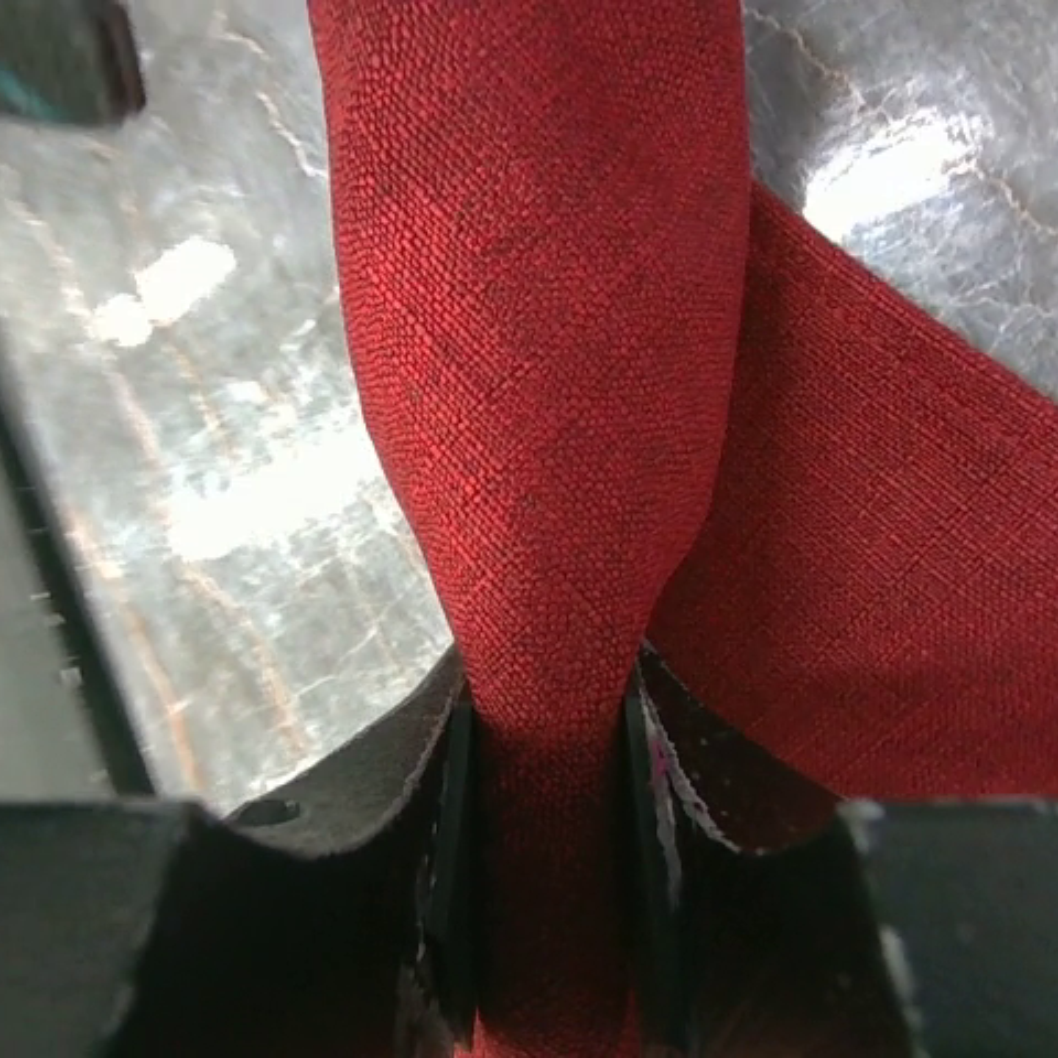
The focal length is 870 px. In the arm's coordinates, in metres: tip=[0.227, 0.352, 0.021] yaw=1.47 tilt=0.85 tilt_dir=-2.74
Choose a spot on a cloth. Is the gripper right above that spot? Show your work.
Cloth: at (660, 417)
Going straight down, the gripper lands at: (582, 636)
Offset right in the image ≈ 0.030 m
Offset up in the image ≈ 0.040 m
Image right, in the arm's axes = (cos(yaw), sin(yaw)) = (cos(1.47), sin(1.47)) = (0.101, 0.995)
Image up, in the arm's axes = (-sin(yaw), cos(yaw)) = (-0.995, 0.101)
Move = offset right · image right + offset up · image up = 0.030 · (0.101, 0.995) + 0.040 · (-0.995, 0.101) = (-0.037, 0.034) m
Target = tip + move = (0.227, 0.352) + (-0.037, 0.034) = (0.190, 0.386) m
Length of the move = √((-0.037)² + 0.034²) = 0.050 m
Lined up (within 0.02 m)? 0.050 ≥ 0.02, so no
